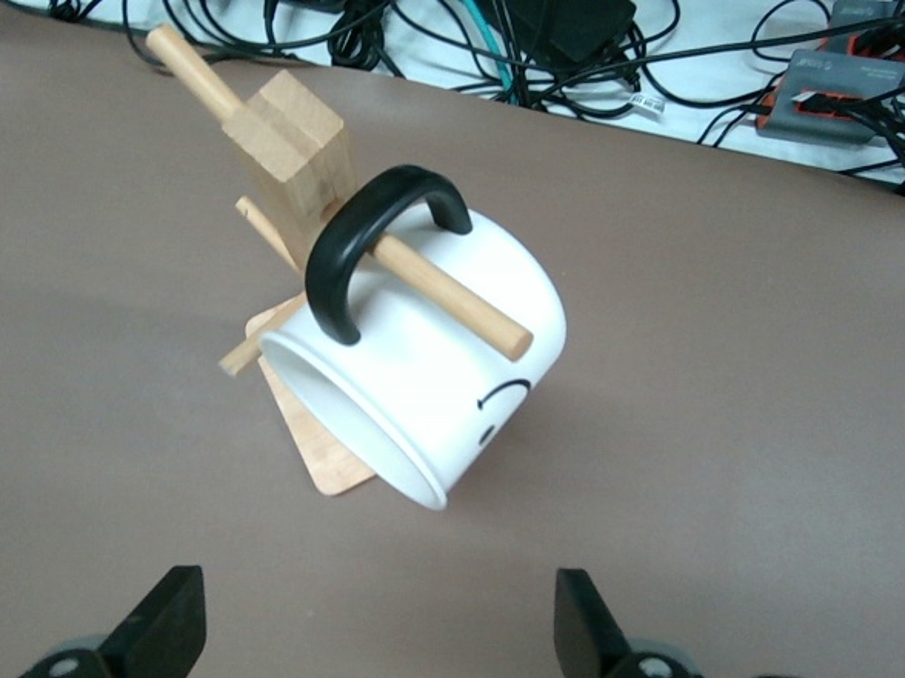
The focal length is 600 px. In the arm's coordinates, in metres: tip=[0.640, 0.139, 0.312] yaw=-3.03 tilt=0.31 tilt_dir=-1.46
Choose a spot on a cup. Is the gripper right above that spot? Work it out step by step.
Cup: pixel (404, 385)
Where the gripper would land: (406, 540)
Error right in the picture ≈ 0.007 m
Error up in the picture ≈ 0.064 m
Picture right, in the arm's axes = (cos(yaw), sin(yaw)) = (cos(-3.03), sin(-3.03)) = (-0.994, -0.111)
Picture up, in the arm's axes = (-sin(yaw), cos(yaw)) = (0.111, -0.994)
Move = error right · picture right + error up · picture up = 0.007 · (-0.994, -0.111) + 0.064 · (0.111, -0.994) = (0.000, -0.064) m
New position = tip + move = (0.640, 0.139) + (0.000, -0.064) = (0.640, 0.075) m
Distance to move = √(0.000² + (-0.064)²) = 0.064 m
Lined up (within 0.02 m)? 0.064 ≥ 0.02, so no
